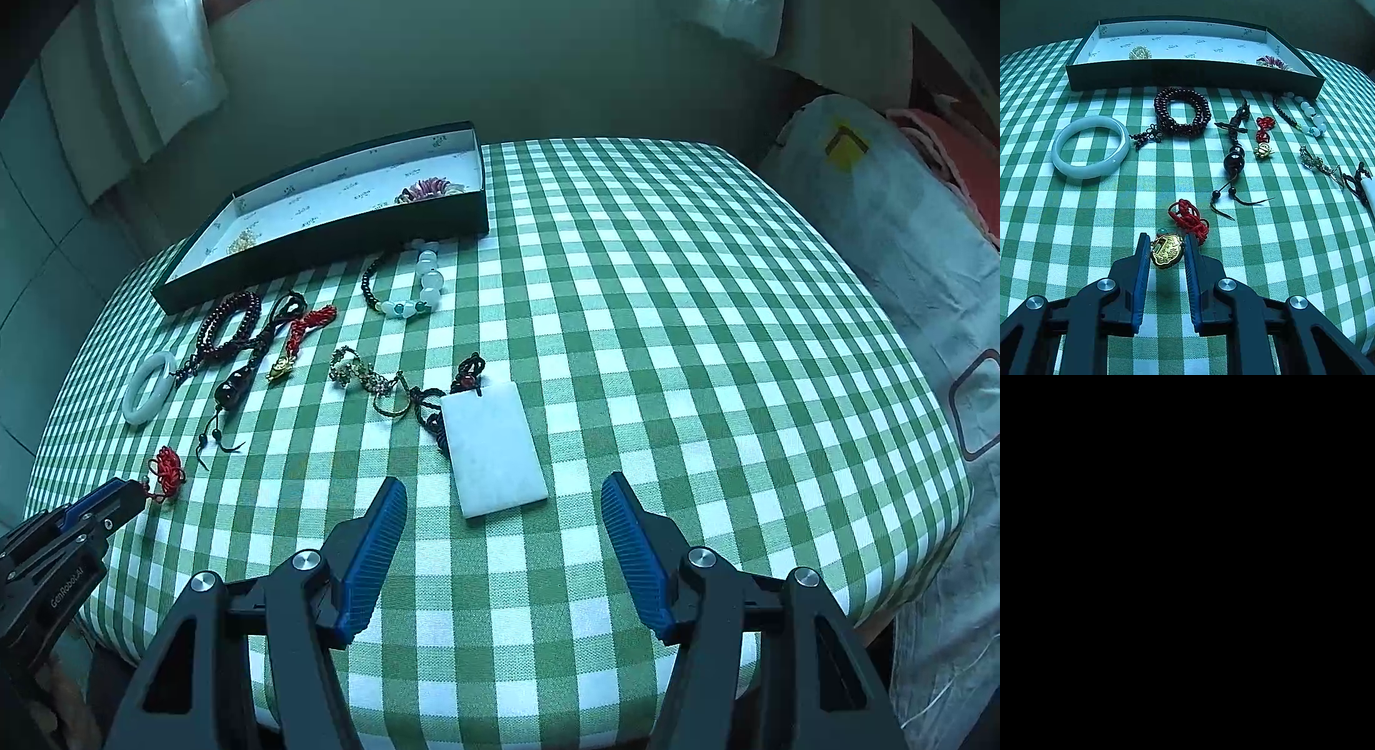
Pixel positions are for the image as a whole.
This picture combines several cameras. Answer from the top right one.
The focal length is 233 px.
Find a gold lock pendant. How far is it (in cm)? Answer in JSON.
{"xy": [1167, 251], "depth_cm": 12.1}
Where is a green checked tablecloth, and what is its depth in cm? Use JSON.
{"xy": [1016, 204], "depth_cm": 15.8}
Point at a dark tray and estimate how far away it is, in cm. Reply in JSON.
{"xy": [1194, 73], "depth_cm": 23.8}
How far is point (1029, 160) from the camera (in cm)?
18.3
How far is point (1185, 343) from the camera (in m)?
0.110
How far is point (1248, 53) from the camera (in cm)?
32.8
